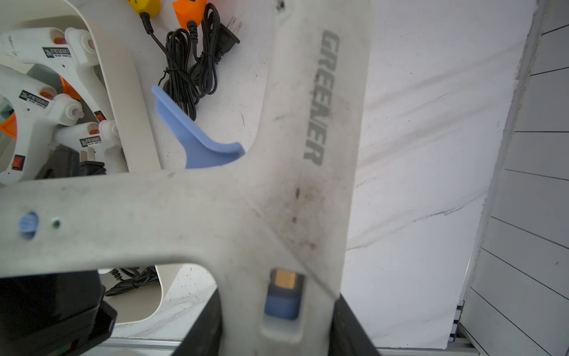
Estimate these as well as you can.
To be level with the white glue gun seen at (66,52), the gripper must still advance 17 cm.
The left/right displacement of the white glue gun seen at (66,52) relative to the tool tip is 22 cm to the left.
